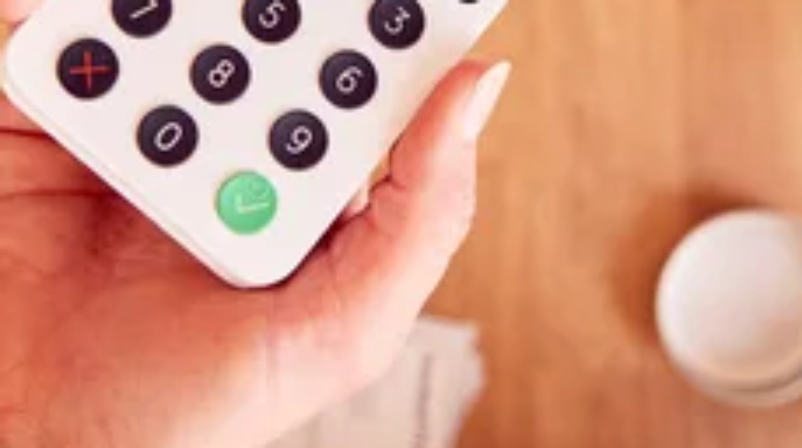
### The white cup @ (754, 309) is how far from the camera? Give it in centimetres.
67.7

